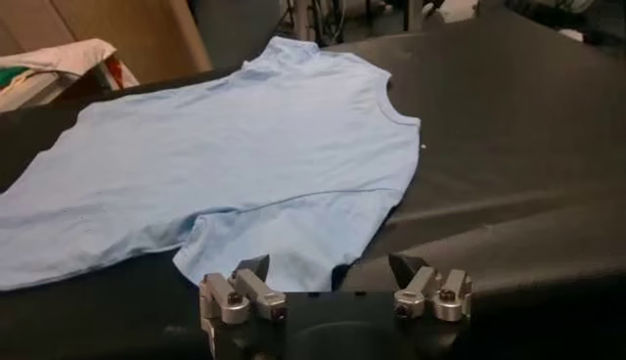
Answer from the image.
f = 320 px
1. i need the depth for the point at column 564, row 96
397 mm.
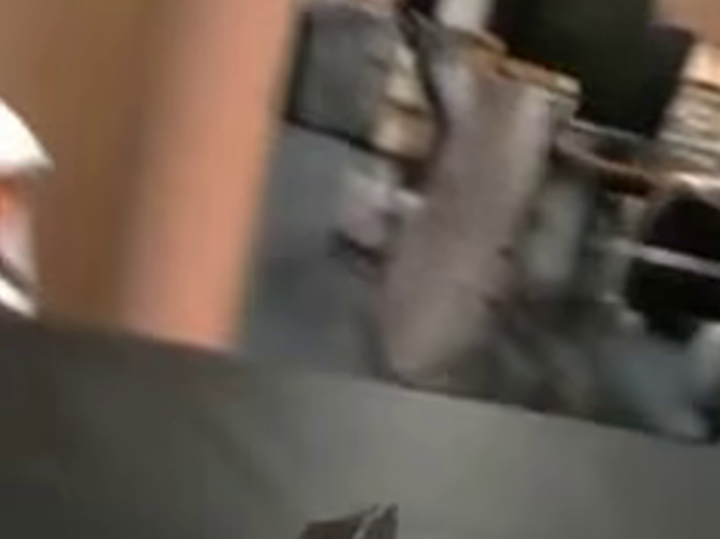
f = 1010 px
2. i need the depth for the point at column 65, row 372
577 mm.
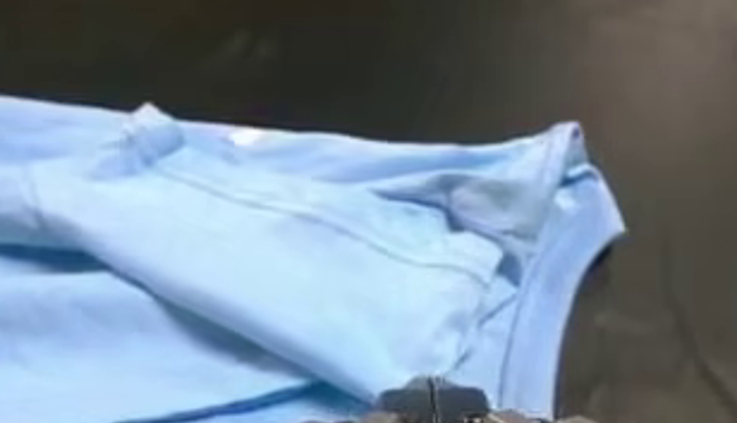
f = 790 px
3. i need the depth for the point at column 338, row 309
257 mm.
